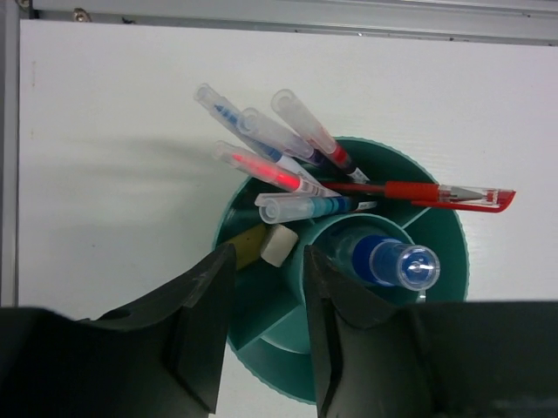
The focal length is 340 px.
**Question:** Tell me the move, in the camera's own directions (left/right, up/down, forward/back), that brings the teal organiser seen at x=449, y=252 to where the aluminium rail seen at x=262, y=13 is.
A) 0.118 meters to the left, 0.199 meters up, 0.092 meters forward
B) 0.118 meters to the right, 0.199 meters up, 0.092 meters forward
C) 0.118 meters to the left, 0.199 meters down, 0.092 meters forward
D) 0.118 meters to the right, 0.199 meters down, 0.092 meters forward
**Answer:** A

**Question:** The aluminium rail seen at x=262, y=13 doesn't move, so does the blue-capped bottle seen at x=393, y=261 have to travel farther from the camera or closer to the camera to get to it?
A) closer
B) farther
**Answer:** B

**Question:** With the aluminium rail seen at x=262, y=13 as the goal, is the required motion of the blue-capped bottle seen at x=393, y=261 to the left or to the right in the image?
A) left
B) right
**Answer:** A

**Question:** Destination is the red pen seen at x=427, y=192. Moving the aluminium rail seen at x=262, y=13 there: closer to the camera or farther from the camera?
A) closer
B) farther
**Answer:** A

